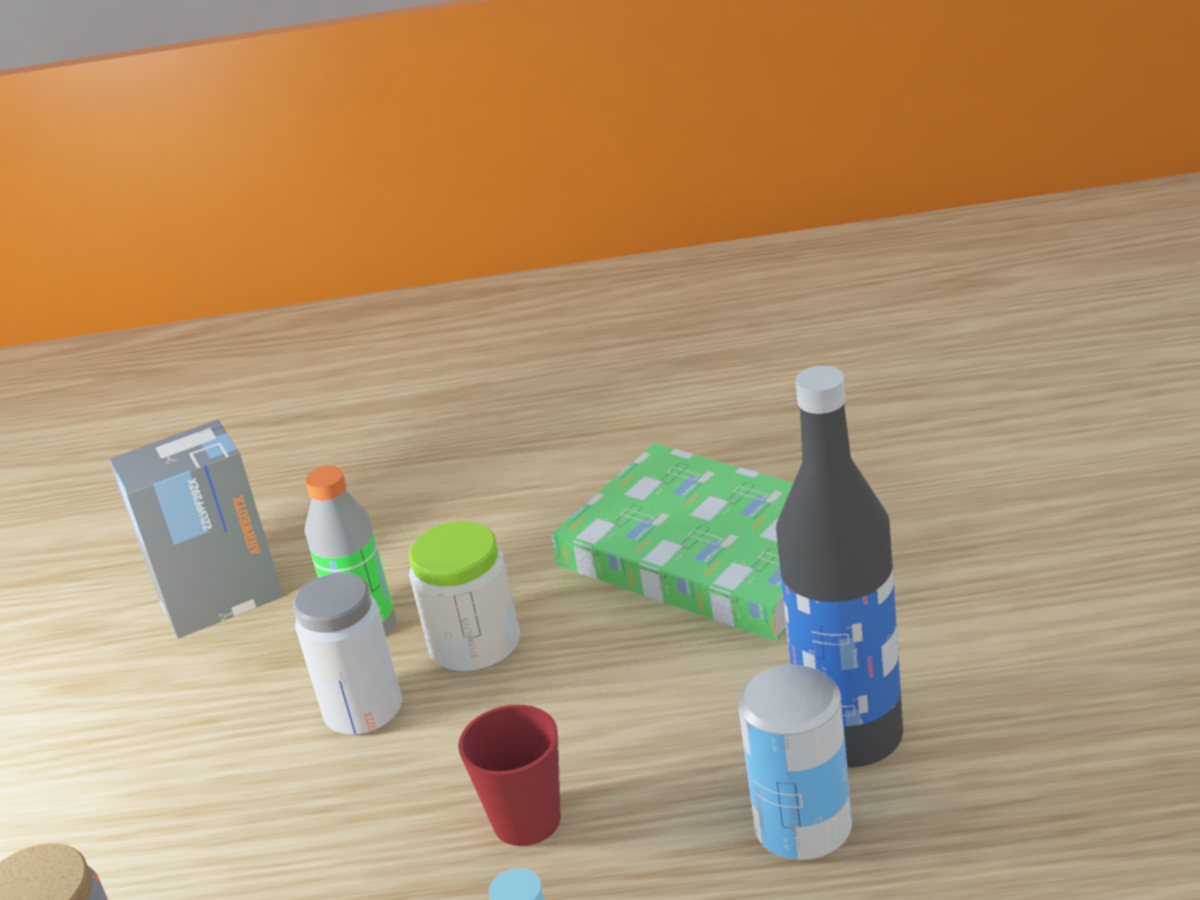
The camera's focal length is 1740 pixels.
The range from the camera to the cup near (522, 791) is 118 centimetres.
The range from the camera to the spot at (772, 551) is 140 centimetres.
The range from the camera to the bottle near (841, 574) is 114 centimetres.
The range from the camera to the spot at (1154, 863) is 113 centimetres.
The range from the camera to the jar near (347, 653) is 129 centimetres.
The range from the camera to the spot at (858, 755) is 123 centimetres.
